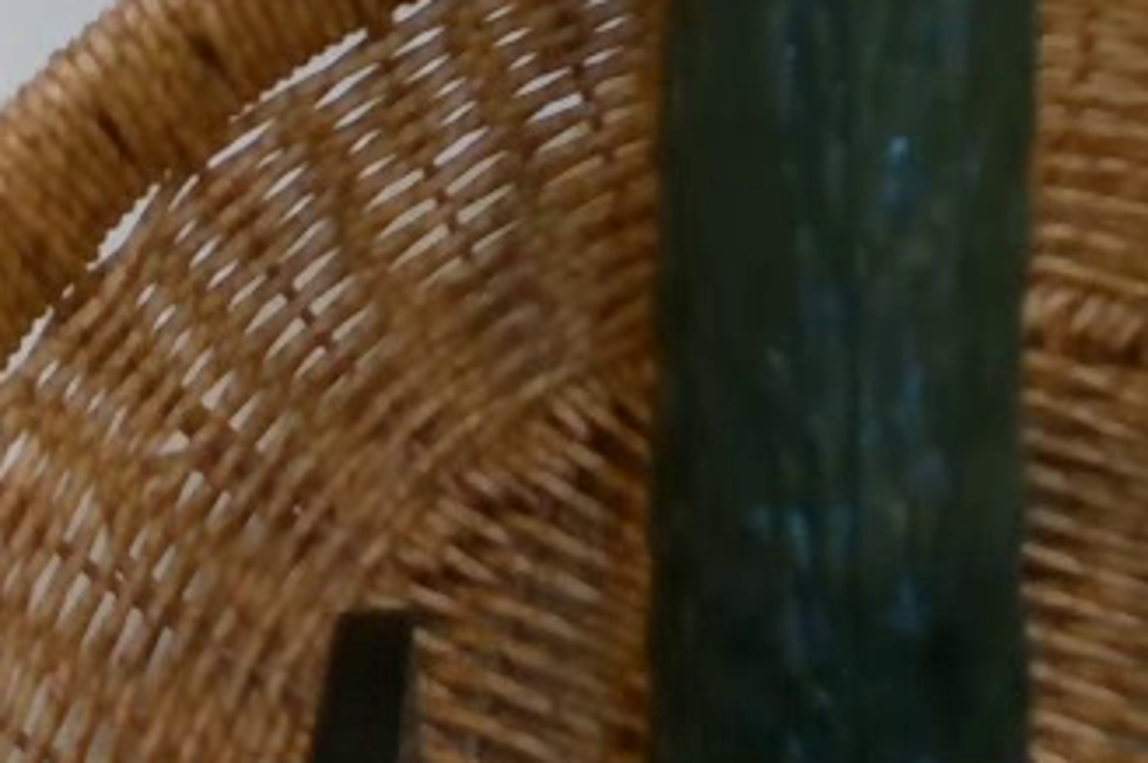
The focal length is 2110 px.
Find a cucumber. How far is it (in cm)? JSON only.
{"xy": [852, 344], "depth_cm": 21.0}
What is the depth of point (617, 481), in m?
0.286
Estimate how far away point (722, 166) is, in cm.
21.9
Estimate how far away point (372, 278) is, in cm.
28.2
